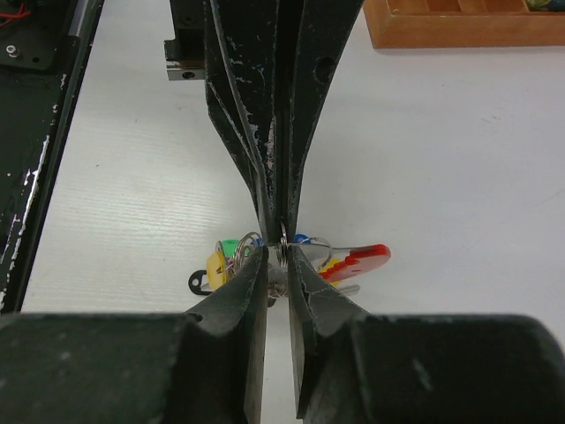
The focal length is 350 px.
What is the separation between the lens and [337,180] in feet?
1.15

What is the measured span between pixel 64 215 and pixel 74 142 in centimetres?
7.2

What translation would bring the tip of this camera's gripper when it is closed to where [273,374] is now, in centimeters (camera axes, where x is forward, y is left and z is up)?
(14.2, 0.6, -12.0)

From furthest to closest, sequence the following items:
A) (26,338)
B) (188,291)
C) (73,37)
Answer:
1. (73,37)
2. (188,291)
3. (26,338)

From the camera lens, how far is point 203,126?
1.138 ft

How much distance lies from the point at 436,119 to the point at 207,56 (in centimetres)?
32.8

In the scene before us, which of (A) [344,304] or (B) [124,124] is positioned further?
(B) [124,124]

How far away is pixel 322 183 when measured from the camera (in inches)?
13.67

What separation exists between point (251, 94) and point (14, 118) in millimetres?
317

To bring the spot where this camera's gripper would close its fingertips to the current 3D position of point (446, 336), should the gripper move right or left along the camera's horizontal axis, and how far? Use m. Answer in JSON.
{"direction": "right", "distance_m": 0.018}

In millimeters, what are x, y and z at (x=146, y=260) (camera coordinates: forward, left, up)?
(304, 120, -41)

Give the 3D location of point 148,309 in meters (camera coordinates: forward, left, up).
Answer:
(0.293, 0.114, -0.082)

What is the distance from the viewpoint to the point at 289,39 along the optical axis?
113mm

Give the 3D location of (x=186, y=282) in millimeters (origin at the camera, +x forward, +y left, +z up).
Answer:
(303, 84, -61)

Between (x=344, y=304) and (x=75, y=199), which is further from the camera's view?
(x=75, y=199)

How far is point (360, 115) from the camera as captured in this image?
376mm

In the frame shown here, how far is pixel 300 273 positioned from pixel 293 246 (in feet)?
0.11

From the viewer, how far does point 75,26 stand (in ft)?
1.18

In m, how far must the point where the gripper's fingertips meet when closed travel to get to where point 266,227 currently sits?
0.01

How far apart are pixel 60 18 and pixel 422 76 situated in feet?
1.30

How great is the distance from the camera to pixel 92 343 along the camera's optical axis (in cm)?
3.3

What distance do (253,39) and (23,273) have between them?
29.6 centimetres

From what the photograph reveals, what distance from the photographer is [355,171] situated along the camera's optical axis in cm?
35.6

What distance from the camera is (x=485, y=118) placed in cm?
39.8

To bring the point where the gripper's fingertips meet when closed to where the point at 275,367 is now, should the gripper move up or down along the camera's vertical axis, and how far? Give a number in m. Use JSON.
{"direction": "down", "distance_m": 0.115}

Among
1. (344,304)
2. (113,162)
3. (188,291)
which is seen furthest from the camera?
(113,162)
